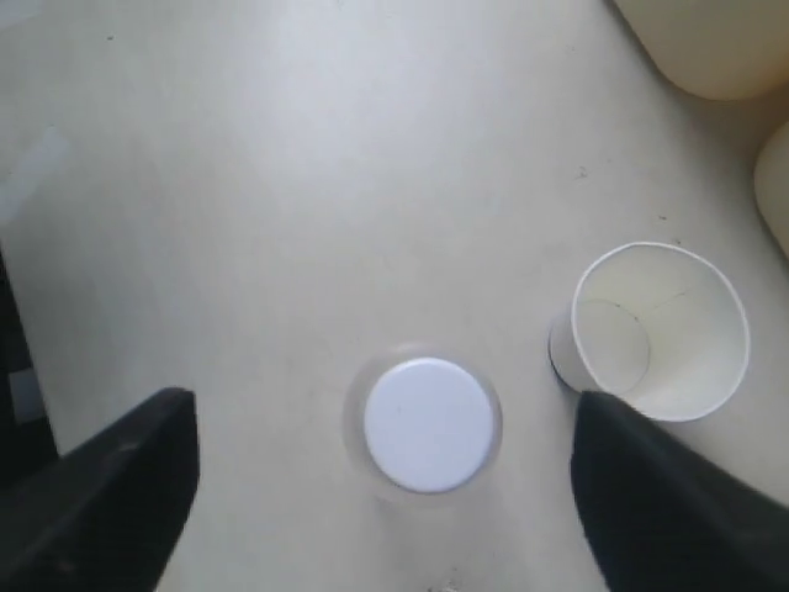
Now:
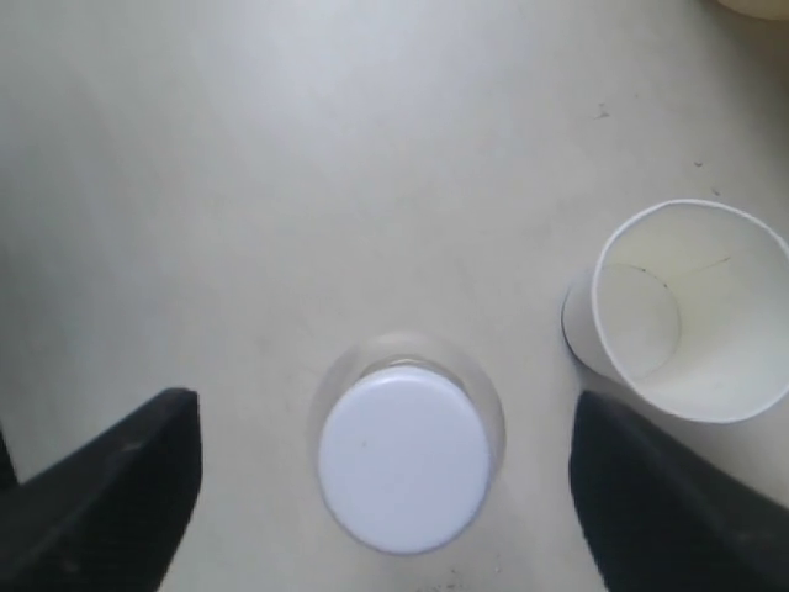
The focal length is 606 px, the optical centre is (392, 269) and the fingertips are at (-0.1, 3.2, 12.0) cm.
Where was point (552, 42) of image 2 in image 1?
[538, 114]
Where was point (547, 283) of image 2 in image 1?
[536, 316]
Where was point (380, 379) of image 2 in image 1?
[411, 363]
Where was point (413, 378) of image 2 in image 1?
[436, 363]
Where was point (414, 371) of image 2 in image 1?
[437, 360]
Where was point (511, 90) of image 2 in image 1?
[502, 153]
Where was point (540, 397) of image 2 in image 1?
[531, 416]
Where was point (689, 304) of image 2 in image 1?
[657, 333]
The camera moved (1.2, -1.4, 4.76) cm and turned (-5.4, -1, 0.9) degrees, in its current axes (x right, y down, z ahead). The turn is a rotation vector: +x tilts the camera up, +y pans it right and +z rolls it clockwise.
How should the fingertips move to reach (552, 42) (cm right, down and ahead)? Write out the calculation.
In image 1: (538, 114)
Lens distortion: small
With the camera's turn undone = (538, 114) rotated by (5.4, 1, -0.9) degrees = (551, 48)
Disparity in y = 48 - 42 = 6 px, too small to triangulate
Estimated depth ~ 31.2 cm
Right of the camera = (x - centre x) * depth / focal length = (552 - 392) * 31.2 / 606 = 8.2 cm
Down from the camera = (y - centre y) * depth / focal length = (42 - 269) * 31.2 / 606 = -11.7 cm
From the fingertips = (right, down, depth) - fingertips = (8.2, -11.7, 31.2) - (-0.1, 3.2, 12.0) = (8.3, -14.9, 19.2) cm
Is that point where the fingertips would close? no
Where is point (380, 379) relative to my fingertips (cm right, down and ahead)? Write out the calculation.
In image 1: (411, 363)
Lens distortion: small
With the camera's turn undone = (411, 363) rotated by (5.4, 1, -0.9) degrees = (422, 305)
Disparity in y = 305 - 379 = -74 px
Pixels from centre = 305 - 269 = 36 px
Depth = (focal length * move down - pixels from centre * move ahead) / disparity = (606 * (-1.4) - 36 * 4.76) / (-74) = (-848.4 - 171.36) / (-74) = -1019.76 / (-74) = 13.8 cm
Right of the camera = (x - centre x) * depth / focal length = (380 - 392) * 13.8 / 606 = -0.3 cm
Down from the camera = (y - centre y) * depth / focal length = (379 - 269) * 13.8 / 606 = 2.5 cm
From the fingertips = (right, down, depth) - fingertips = (-0.3, 2.5, 13.8) - (-0.1, 3.2, 12.0) = (-0.2, -0.7, 1.8) cm
Is that point where the fingertips would close? no
